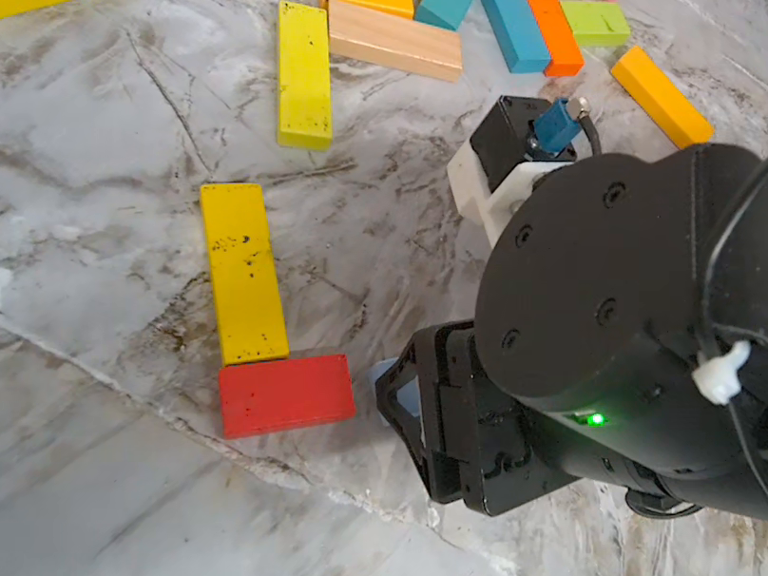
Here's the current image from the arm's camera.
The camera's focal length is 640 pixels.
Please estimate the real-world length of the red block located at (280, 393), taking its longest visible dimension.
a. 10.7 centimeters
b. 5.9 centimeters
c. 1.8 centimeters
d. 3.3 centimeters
b
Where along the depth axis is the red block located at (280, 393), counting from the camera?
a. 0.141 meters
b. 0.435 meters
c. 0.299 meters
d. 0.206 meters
c
